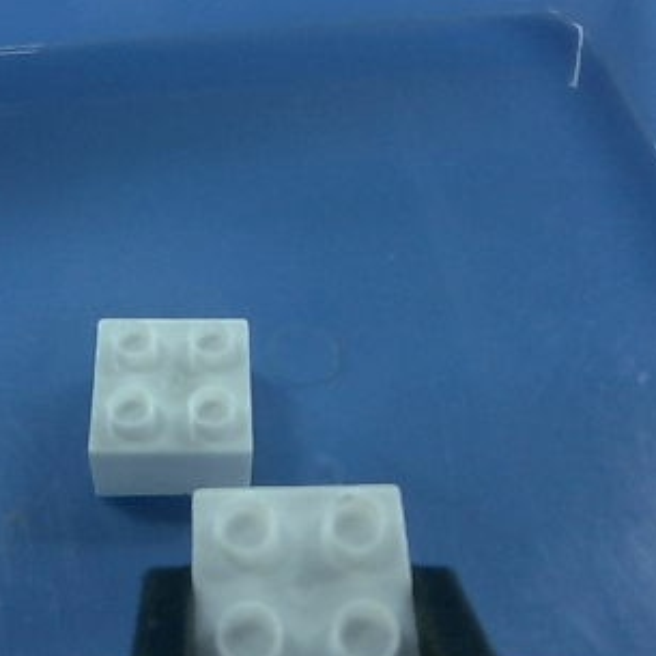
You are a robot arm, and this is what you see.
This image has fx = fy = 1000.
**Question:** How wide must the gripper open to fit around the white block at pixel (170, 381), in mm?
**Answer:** 31

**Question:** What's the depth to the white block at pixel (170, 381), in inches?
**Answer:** 8.0

